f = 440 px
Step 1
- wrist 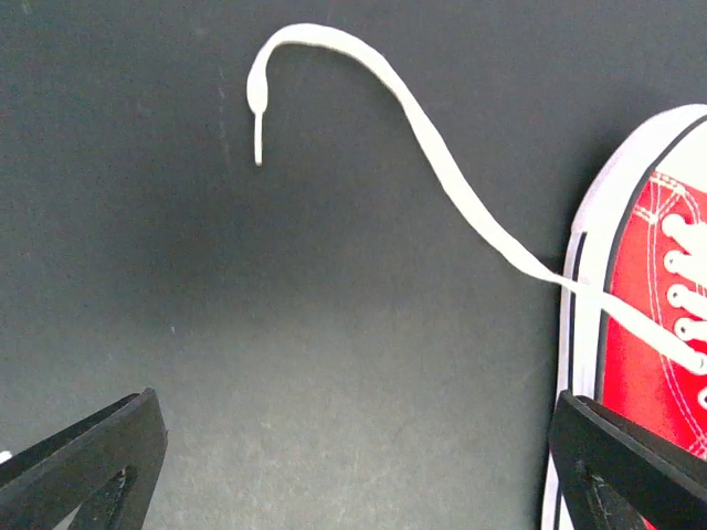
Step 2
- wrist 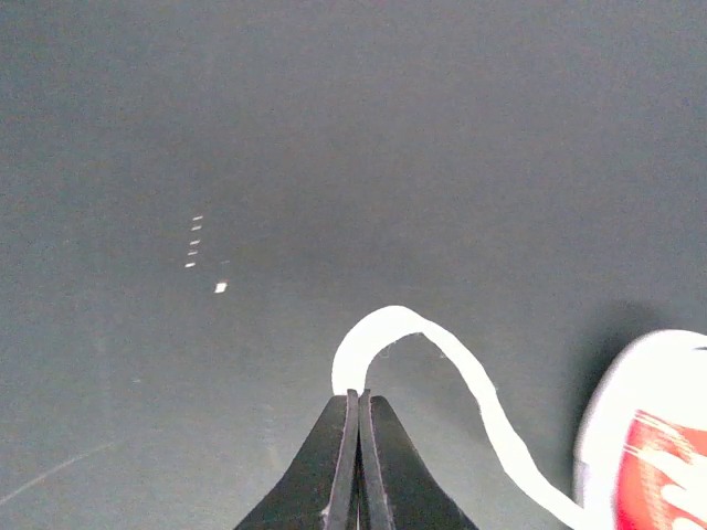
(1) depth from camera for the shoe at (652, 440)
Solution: ~8.7 inches
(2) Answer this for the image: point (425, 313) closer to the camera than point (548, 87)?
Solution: Yes
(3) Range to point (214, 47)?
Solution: ~10.5 inches
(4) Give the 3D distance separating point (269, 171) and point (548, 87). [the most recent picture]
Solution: ~8.1 inches
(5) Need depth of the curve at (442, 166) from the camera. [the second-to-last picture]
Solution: ~7.8 inches
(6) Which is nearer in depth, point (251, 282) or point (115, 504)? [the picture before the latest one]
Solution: Point (115, 504)
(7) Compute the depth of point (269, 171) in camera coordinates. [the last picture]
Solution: ~10.1 inches
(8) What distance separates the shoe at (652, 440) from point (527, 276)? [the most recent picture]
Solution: ~4.2 inches
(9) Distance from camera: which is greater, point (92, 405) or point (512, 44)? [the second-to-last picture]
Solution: Point (512, 44)
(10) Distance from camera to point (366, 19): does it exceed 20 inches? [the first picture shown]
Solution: No
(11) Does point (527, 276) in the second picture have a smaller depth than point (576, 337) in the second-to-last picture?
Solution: No
